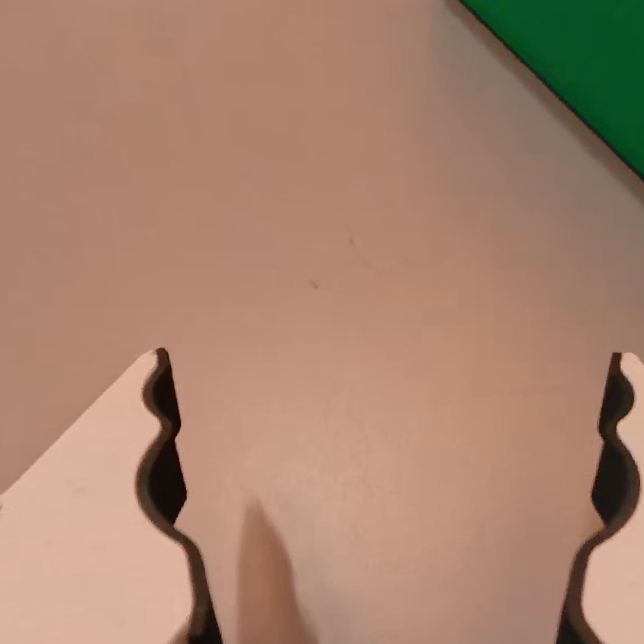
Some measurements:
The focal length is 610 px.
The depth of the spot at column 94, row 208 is 273 mm.
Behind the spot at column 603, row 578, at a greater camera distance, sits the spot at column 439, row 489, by 122 mm.
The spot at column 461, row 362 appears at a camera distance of 215 mm.
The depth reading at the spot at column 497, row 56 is 295 mm.
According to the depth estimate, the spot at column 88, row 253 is 261 mm from the camera.
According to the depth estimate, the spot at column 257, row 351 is 229 mm from the camera.
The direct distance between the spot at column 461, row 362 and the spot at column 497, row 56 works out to 159 mm.
